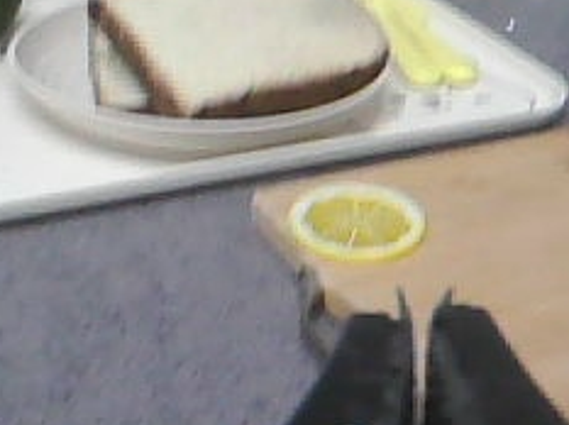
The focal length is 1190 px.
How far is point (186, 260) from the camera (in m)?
0.50
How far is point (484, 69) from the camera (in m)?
0.70
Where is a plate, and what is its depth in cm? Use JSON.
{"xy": [47, 54], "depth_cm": 64.6}
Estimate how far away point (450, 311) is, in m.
0.12
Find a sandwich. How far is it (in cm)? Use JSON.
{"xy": [235, 42], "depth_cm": 60.0}
